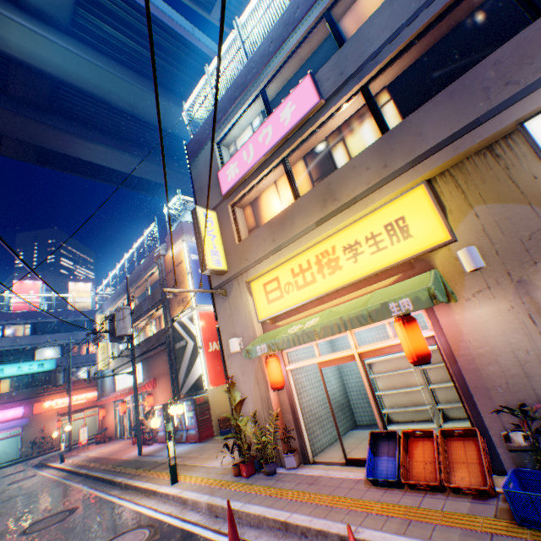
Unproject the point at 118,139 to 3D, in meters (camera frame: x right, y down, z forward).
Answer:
(-14.30, -12.31, 25.50)

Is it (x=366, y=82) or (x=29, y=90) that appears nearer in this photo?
(x=366, y=82)

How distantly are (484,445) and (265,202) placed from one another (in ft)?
26.9

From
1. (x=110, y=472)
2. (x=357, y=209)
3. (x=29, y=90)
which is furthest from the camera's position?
(x=29, y=90)

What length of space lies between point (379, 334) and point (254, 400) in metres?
4.63

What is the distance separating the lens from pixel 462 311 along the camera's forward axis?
5.07 meters

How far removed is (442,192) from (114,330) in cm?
1706

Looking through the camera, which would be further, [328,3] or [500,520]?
[328,3]

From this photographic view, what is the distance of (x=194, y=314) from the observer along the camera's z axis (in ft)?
51.3

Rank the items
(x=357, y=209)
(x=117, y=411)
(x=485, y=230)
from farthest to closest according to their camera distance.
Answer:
(x=117, y=411) → (x=357, y=209) → (x=485, y=230)

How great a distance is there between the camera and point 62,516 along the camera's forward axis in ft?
28.1

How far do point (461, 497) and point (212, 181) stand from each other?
11.0 m

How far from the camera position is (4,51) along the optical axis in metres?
16.7

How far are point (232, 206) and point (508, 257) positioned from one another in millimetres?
7945

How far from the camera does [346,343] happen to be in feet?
32.6

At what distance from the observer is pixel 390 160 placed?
5.93 m

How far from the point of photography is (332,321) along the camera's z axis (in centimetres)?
580

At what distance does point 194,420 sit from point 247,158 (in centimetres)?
1247

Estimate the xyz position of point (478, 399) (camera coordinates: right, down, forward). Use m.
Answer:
(3.71, 2.29, 4.81)

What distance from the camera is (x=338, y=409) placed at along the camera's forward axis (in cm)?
906

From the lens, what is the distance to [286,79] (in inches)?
361

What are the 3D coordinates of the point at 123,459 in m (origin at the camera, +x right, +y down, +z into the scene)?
(-7.54, 9.71, 13.91)

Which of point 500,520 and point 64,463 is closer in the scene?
point 500,520
